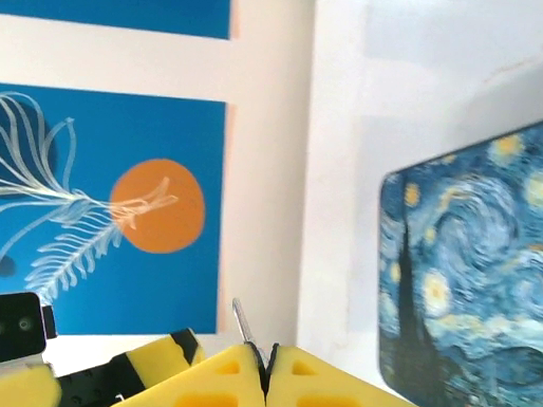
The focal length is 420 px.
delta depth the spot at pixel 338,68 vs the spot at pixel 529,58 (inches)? The spot at pixel 338,68 sits 12.4 in further back.
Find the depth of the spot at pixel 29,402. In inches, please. Somewhere near 6.3 in.
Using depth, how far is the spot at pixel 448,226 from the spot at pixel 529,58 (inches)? Somewhere around 5.2 in.
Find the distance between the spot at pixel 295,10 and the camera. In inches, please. I'd say 29.8 in.
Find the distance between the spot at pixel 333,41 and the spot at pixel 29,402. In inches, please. approx 22.0 in
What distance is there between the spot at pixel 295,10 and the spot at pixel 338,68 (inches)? Looks like 10.1 in.
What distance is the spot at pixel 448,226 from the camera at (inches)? About 7.7 in.
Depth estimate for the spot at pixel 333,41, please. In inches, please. Looks like 23.3 in.
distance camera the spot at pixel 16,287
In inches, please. I'd estimate 26.1 in.
